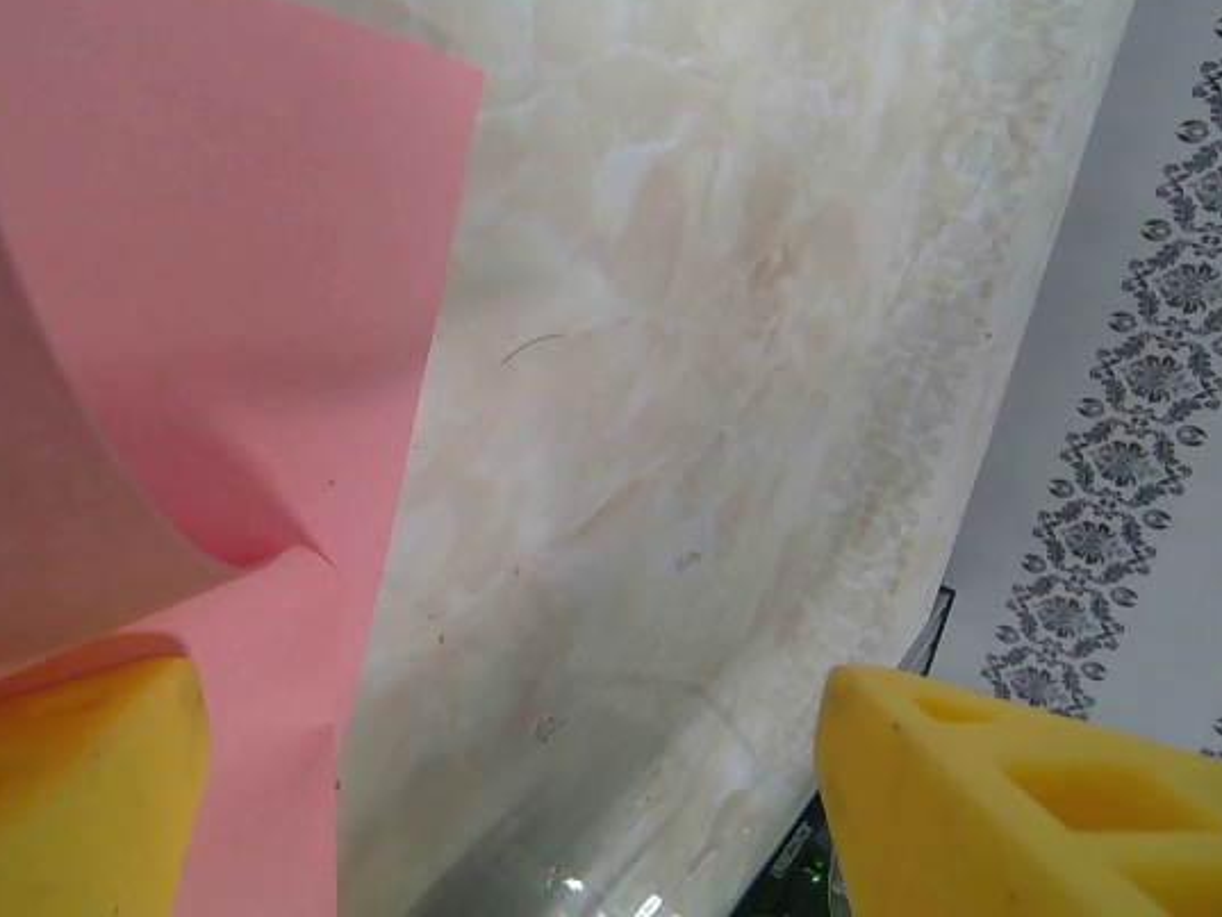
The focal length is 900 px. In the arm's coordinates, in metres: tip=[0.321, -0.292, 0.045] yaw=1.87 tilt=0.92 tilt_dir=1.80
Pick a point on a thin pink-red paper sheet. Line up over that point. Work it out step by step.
Thin pink-red paper sheet: at (126, 205)
Spot straight below the gripper: (329, 592)
Gap right in the picture ~ -0.014 m
Gap up in the picture ~ 0.052 m
Picture right, in the arm's axes = (cos(yaw), sin(yaw)) = (cos(1.87), sin(1.87)) = (-0.295, 0.956)
Picture up, in the arm's axes = (-sin(yaw), cos(yaw)) = (-0.956, -0.295)
Move = gap right * picture right + gap up * picture up = -0.014 * (-0.295, 0.956) + 0.052 * (-0.956, -0.295) = (-0.046, -0.029) m
Target = tip + move = (0.321, -0.292) + (-0.046, -0.029) = (0.275, -0.321) m
Distance to move = sqrt((-0.046)**2 + (-0.029)**2) = 0.054 m
Lined up to begin with (within 0.02 m)? 0.054 >= 0.02, so no
